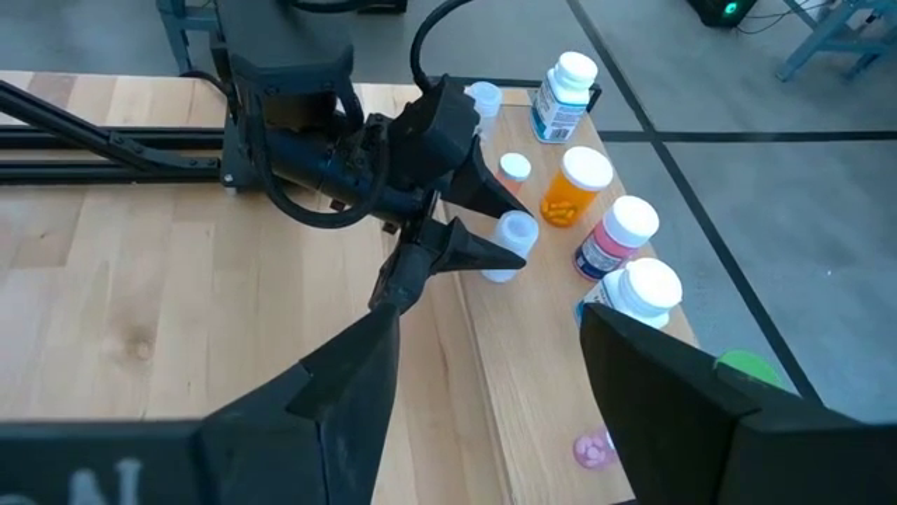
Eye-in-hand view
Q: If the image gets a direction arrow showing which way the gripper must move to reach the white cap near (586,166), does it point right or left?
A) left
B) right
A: B
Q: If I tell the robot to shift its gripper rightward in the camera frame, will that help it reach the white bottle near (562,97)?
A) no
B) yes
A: B
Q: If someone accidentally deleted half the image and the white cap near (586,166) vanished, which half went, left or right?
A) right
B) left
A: A
